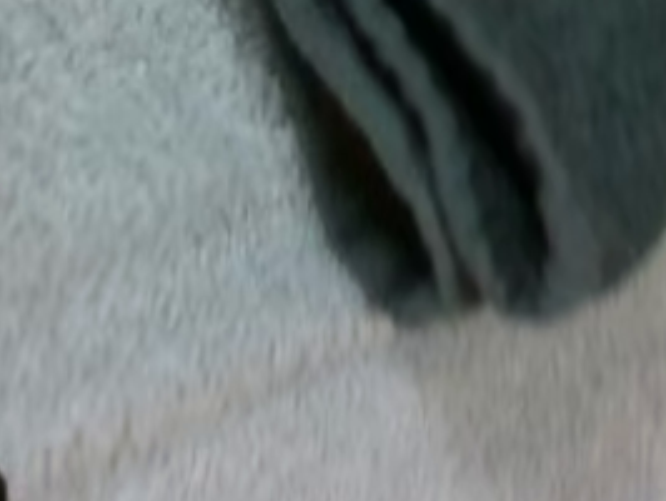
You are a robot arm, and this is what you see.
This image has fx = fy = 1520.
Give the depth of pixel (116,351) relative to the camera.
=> 24.8 centimetres
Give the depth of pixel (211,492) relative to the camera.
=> 26.2 centimetres
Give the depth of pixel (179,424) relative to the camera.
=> 25.7 centimetres
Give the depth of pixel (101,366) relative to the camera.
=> 24.6 centimetres
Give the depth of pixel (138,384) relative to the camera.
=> 25.1 centimetres
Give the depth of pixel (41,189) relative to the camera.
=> 23.8 centimetres
